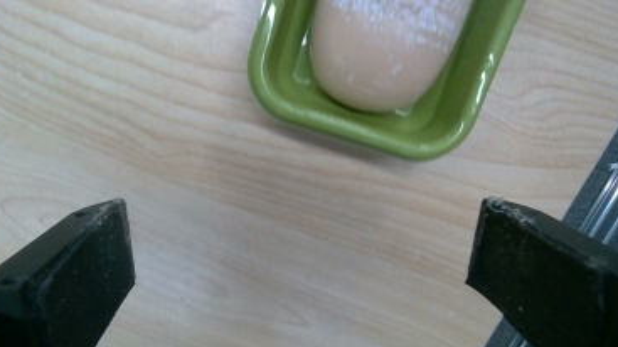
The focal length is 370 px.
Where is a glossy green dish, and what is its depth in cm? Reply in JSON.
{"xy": [418, 132], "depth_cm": 14.9}
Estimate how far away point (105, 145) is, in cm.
18.2
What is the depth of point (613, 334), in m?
0.060
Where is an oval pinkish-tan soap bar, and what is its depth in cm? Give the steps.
Pixel: (384, 41)
Opposite edges: (312, 56), (448, 56)
Size in pixels = 448 - 312 = 136 px
True size ≈ 5.1 cm
Distance = focal length × true size / size in pixels = 370 × 5.1 / 136 = 13.9 cm
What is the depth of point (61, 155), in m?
0.184
